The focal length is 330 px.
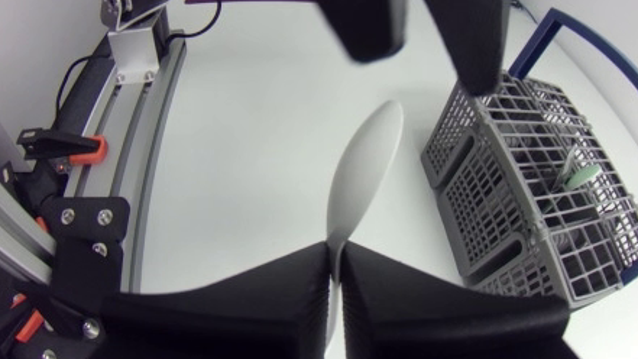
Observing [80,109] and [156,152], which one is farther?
[80,109]

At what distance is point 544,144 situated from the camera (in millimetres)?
233

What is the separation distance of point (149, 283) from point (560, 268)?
12.05 inches

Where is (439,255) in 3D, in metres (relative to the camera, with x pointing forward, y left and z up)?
(0.290, -0.112, -0.073)

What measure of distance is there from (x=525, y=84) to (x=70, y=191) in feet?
1.464

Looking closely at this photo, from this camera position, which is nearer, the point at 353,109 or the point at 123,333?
the point at 123,333

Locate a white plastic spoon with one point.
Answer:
(369, 171)

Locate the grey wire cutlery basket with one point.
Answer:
(512, 214)

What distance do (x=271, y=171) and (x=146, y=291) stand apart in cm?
16.7

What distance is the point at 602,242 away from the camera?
16.9cm

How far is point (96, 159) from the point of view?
25.7cm

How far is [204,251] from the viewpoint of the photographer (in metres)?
0.270

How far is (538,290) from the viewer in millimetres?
178

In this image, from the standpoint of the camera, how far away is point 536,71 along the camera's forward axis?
1.769 ft

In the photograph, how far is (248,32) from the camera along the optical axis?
47.6 cm

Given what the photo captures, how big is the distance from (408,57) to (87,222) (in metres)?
0.483

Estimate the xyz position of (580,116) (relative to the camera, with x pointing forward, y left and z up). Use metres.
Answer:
(0.259, -0.272, 0.062)

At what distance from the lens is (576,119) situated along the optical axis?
25.6cm

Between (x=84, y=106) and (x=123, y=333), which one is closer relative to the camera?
(x=123, y=333)
